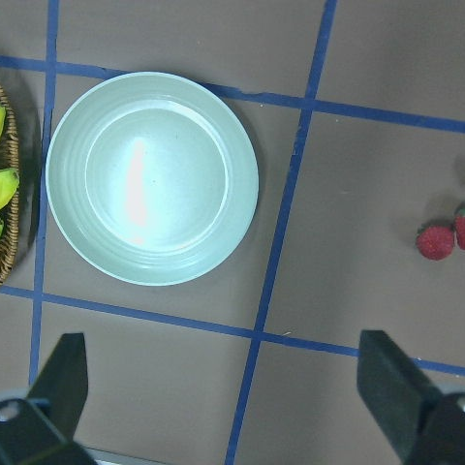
0.32 m wide hole, the plate pass or not
Answer yes or no.
yes
Depth of the plate from the viewer? Use metres.
0.432 m
